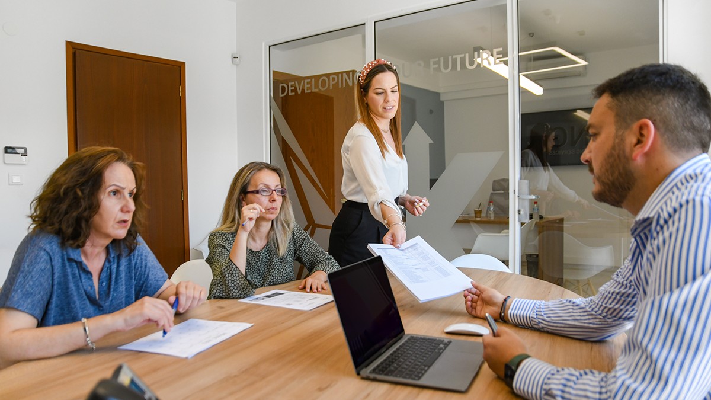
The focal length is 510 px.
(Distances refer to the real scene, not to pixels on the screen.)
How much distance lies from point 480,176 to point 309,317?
2567 millimetres

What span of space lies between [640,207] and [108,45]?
15.0 ft

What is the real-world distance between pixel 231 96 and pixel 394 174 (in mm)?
3406

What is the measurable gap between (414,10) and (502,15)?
725 millimetres

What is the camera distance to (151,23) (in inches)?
186

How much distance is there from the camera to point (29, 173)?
4012mm

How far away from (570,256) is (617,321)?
2382 mm

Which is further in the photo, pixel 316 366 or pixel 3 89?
pixel 3 89

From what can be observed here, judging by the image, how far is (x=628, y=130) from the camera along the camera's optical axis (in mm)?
1027

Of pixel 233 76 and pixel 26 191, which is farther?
pixel 233 76

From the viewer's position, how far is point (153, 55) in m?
4.76

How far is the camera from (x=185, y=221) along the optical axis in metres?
5.03

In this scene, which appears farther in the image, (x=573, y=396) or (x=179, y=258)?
(x=179, y=258)

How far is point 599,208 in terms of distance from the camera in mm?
3445

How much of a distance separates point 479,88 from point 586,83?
0.75 meters

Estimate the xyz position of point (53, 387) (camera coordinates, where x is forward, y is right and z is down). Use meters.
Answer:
(1.07, -0.63, 0.39)

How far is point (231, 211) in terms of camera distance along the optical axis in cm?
237

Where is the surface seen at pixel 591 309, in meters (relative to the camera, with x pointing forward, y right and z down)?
(1.39, 0.64, 0.30)

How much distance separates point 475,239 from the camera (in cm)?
394

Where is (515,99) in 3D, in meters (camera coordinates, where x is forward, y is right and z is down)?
(3.70, 1.16, -0.73)

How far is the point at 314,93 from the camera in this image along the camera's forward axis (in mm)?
4906

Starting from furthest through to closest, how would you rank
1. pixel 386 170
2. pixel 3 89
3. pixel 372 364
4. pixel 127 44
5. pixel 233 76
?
pixel 233 76, pixel 127 44, pixel 3 89, pixel 386 170, pixel 372 364

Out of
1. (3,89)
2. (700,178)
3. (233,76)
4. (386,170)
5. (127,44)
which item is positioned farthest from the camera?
(233,76)
